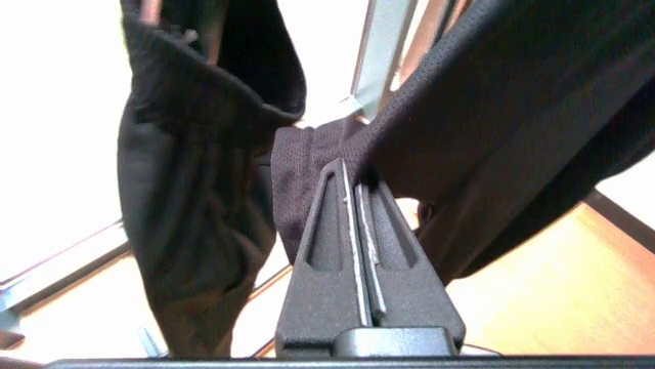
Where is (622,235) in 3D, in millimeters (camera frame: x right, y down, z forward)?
(1235, 214, 1369)

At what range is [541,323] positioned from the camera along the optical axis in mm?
1159

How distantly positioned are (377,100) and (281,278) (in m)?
0.76

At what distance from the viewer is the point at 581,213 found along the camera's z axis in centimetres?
140.5

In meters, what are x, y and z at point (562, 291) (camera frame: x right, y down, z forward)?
(0.879, 0.399, 1.223)

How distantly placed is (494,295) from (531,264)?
0.695 ft

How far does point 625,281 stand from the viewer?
1.26 m

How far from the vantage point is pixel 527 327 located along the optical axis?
1.15 m

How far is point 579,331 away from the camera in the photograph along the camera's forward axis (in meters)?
1.15

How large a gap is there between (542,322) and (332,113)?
1.10m

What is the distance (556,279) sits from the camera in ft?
4.08

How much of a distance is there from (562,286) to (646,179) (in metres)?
0.51

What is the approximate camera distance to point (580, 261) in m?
1.29

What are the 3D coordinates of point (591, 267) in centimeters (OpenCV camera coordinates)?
(103.4, 32.4, 128.2)

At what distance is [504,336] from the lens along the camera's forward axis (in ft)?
3.69

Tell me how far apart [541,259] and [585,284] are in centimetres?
17.1

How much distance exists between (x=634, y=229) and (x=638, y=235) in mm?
28

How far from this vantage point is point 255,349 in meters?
1.05
